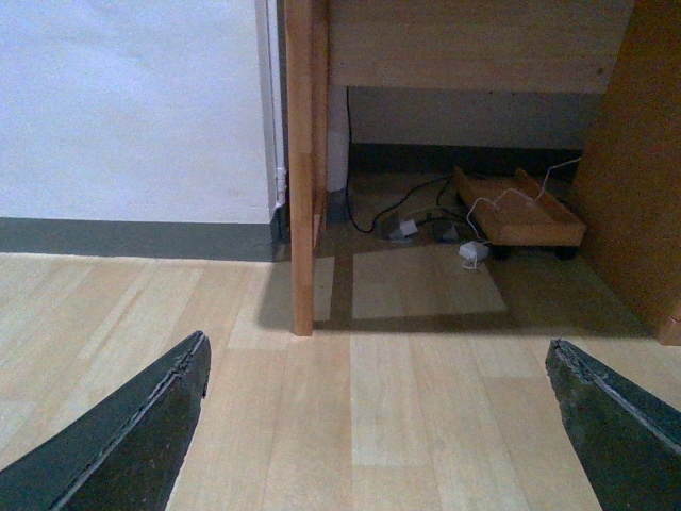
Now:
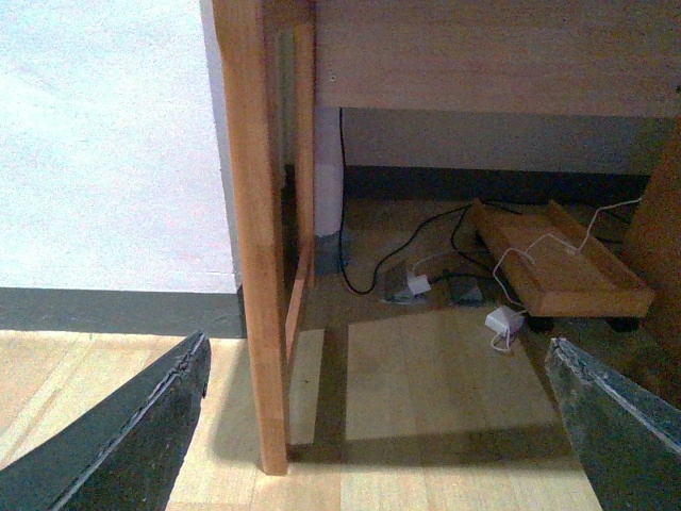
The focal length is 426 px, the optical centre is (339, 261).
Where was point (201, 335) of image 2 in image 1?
on the gripper
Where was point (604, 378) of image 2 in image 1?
on the gripper
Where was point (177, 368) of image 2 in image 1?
on the gripper
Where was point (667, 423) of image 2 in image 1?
on the gripper
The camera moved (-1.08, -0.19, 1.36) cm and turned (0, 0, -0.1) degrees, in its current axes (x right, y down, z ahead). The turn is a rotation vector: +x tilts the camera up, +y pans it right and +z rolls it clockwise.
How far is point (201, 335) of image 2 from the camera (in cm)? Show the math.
In image 1: it moves with the camera, so can't triangulate
Estimated depth ≈ 9.9 cm
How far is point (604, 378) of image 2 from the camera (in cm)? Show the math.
In image 1: it moves with the camera, so can't triangulate
Estimated depth ≈ 8.4 cm
